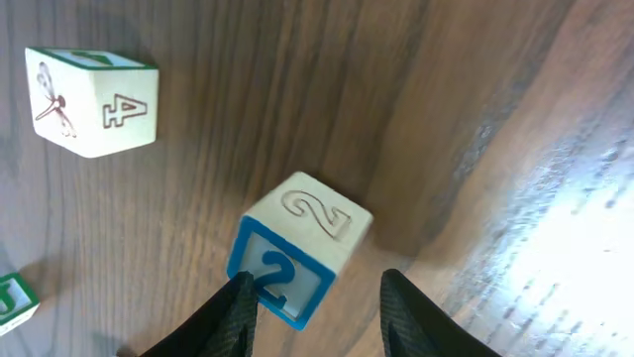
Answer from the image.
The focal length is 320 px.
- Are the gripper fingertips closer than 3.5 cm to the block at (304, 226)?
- Yes
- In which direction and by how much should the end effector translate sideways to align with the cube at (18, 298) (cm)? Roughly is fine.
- Should be 21 cm to the left.
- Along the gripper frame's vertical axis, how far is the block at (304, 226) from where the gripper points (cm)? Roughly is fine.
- Go 2 cm up.
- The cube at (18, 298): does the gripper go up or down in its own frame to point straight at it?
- Shift down.
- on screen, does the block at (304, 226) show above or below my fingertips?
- The block at (304, 226) appears above the fingertips in the frame.
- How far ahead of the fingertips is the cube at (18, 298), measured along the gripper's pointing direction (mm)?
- The cube at (18, 298) is 94 mm ahead.
